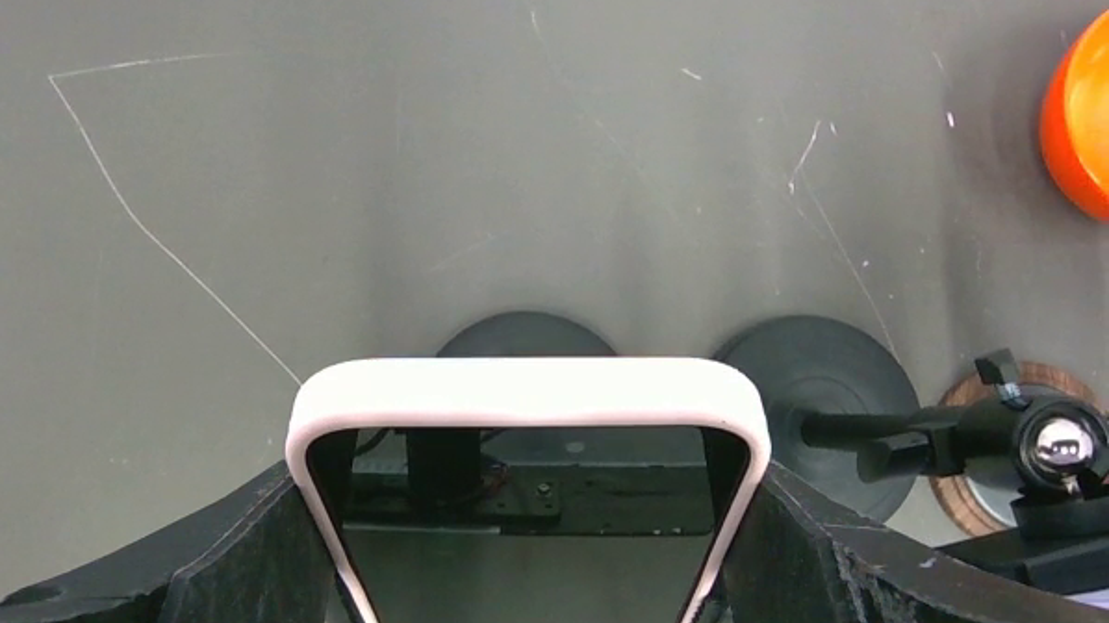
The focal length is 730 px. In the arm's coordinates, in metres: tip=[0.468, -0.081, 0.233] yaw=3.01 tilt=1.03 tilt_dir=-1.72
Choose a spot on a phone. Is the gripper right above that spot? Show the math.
Phone: pixel (529, 518)
Going straight down, the gripper lands at: (529, 459)
Gap right in the picture ~ 0.000 m
Gap up in the picture ~ -0.011 m
Picture right, in the arm's axes = (cos(yaw), sin(yaw)) = (cos(3.01), sin(3.01)) = (-0.991, 0.131)
Picture up, in the arm's axes = (-sin(yaw), cos(yaw)) = (-0.131, -0.991)
Move = gap right * picture right + gap up * picture up = 0.000 * (-0.991, 0.131) + (-0.011) * (-0.131, -0.991) = (0.001, 0.011) m
Goal = tip + move = (0.468, -0.081) + (0.001, 0.011) = (0.469, -0.070) m
Distance to move = sqrt(0.001**2 + 0.011**2) = 0.011 m
Lined up (within 0.02 m)? 0.011 < 0.02, so yes
